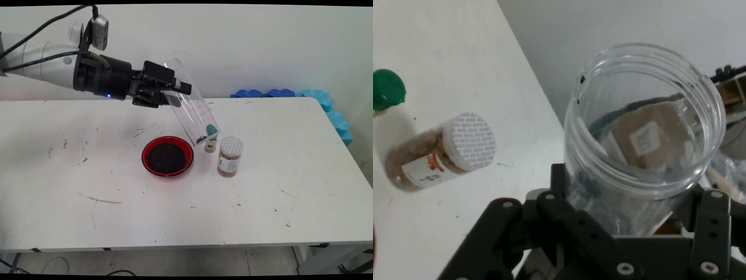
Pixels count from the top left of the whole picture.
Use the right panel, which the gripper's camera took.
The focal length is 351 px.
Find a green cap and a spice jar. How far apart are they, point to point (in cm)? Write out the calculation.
Green cap: at (386, 88), depth ≈ 33.5 cm
Spice jar: at (443, 154), depth ≈ 37.3 cm
Gap in the image plane ≈ 7.6 cm
Depth gap = 37.3 - 33.5 = 3.8 cm
Distance = √(gap in the image plane² + depth gap²) = √(7.6² + 3.8²) = 8.5 cm
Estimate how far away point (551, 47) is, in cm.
105.4
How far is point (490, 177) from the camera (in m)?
0.567
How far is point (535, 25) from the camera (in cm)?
102.2
